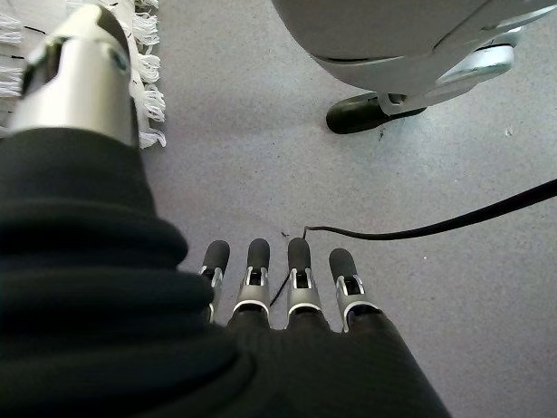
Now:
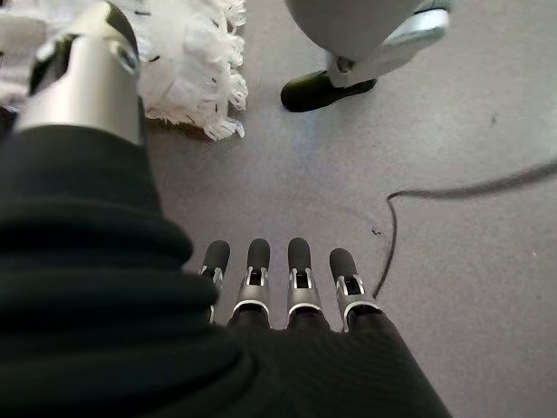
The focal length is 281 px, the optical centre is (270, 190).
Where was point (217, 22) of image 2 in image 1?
hidden
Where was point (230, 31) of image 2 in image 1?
[140, 52]
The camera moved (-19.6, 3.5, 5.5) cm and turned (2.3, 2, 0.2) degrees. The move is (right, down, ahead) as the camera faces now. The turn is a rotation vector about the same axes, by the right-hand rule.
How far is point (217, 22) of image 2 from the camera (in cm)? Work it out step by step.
Same point in image 1: hidden, so can't triangulate
Depth by eye ≈ 45.0 cm
